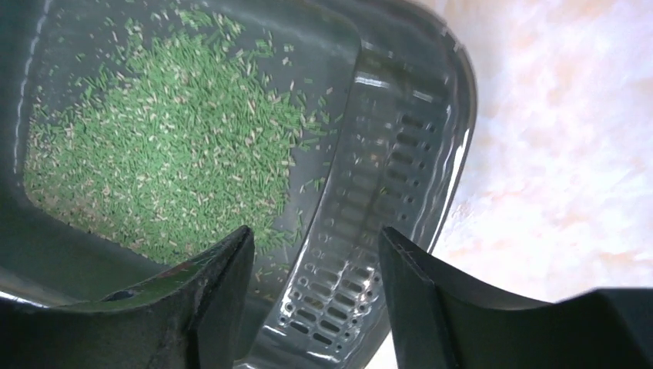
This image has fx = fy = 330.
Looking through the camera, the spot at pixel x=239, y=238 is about 5.0in away.
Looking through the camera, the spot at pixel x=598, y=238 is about 9.9in away.
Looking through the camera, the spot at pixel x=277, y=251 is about 10.6in away.
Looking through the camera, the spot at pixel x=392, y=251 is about 4.9in away.
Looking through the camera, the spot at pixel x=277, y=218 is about 10.5in away.
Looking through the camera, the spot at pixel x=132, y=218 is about 11.2in away.
